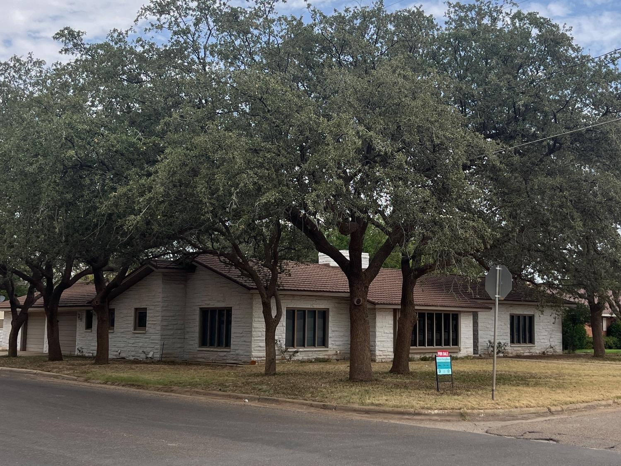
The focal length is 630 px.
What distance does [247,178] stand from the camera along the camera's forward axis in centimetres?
1283

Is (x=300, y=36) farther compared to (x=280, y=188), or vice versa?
(x=300, y=36)

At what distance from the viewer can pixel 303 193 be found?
13.5 m

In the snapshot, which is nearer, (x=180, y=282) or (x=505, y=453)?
(x=505, y=453)

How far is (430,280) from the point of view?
3394cm

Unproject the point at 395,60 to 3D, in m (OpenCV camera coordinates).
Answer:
(1.95, -3.95, 14.52)

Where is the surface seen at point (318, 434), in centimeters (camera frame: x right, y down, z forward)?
(13, 325, 1027)

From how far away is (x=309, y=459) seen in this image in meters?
8.30

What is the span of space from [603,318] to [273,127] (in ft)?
151

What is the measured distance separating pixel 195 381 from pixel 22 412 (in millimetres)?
6541

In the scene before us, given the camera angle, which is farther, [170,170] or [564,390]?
[564,390]

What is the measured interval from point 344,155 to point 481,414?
5.72 m

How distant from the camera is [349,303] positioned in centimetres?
2844

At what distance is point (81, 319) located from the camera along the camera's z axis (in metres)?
32.7

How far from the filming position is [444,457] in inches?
338

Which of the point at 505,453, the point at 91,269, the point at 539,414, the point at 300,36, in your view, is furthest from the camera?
the point at 91,269

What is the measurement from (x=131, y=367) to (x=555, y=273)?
15043 mm

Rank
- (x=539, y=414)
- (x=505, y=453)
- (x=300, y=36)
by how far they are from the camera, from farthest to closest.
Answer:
(x=300, y=36)
(x=539, y=414)
(x=505, y=453)

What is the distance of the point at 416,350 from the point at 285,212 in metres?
16.7

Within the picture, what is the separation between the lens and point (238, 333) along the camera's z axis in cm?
2541

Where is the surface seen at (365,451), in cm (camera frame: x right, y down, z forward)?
(77, 306, 892)

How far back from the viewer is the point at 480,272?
19.1 m

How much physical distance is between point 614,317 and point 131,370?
41.6 metres
